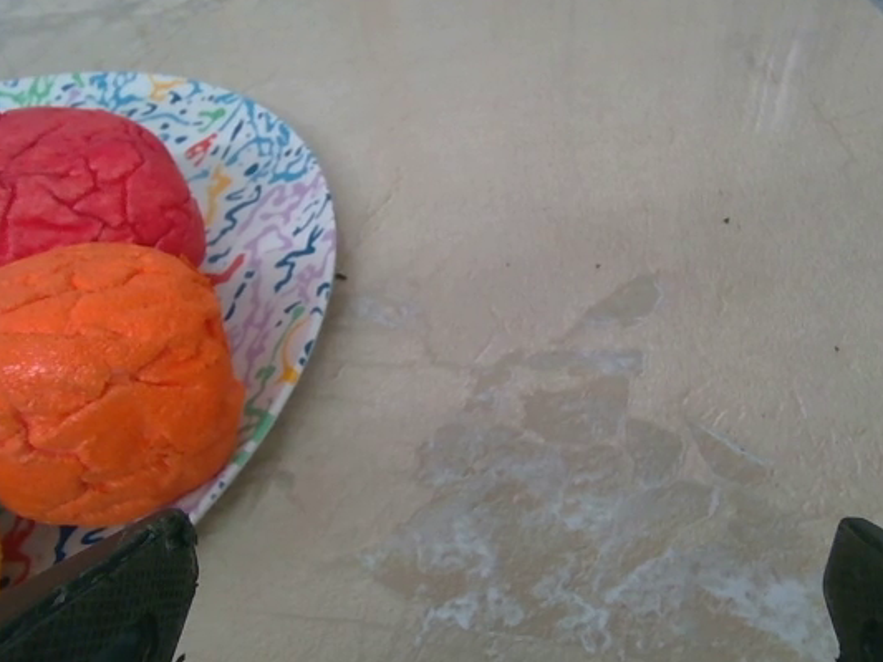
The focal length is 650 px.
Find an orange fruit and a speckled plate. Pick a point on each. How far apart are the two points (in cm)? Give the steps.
Orange fruit: at (113, 394), depth ≈ 12.0 cm
Speckled plate: at (252, 174), depth ≈ 23.1 cm
Offset across the image ≈ 6.9 cm
Depth offset = 23.1 - 12.0 = 11.1 cm
Distance = sqrt(offset across the image^2 + depth offset^2) = sqrt(6.9^2 + 11.1^2) = 13.1 cm
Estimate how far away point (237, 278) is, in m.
0.202
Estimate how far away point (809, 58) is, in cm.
27.0
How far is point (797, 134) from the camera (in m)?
0.239
